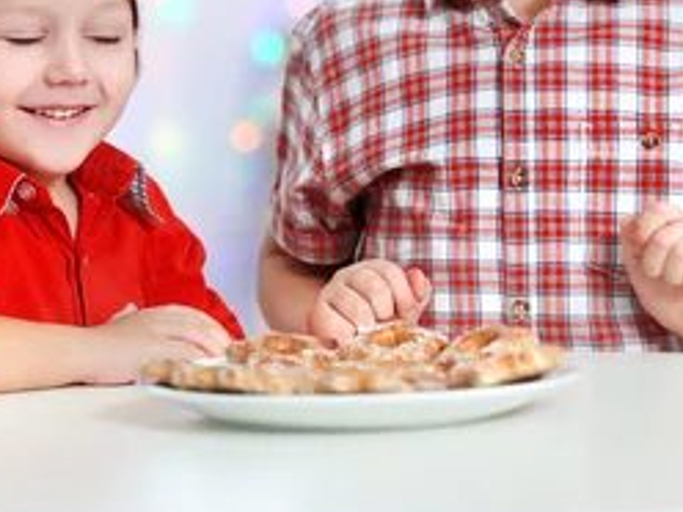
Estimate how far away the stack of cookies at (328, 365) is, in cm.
191.6
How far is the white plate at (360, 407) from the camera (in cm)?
186.3
